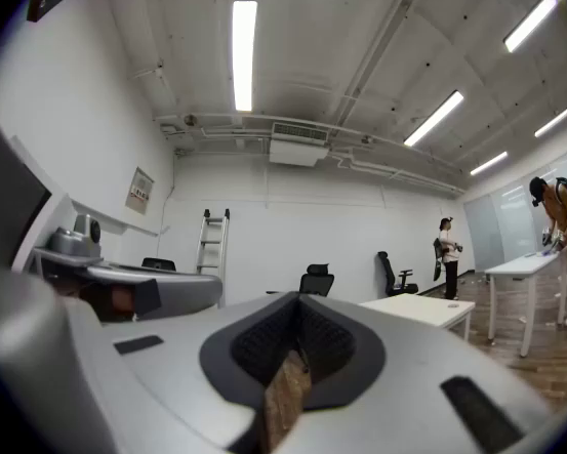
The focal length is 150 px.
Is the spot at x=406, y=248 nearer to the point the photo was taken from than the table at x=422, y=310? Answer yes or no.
no
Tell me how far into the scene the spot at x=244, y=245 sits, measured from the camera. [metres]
2.56 m
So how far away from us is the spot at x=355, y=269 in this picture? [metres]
2.69 m
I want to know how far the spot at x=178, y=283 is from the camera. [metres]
0.09 m
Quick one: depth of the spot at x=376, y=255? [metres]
2.81 m
